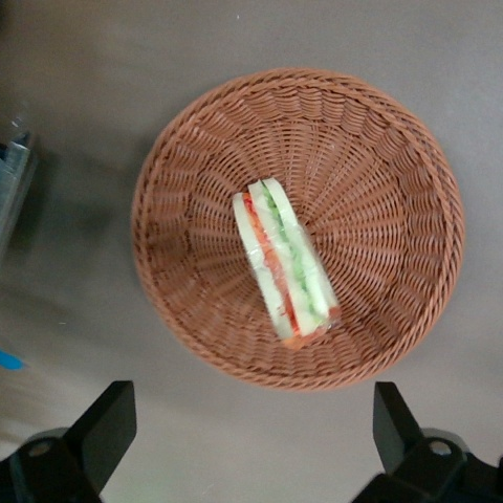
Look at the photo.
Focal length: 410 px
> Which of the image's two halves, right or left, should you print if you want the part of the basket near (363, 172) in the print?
Right.
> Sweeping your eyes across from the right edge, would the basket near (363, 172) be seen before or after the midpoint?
Before.
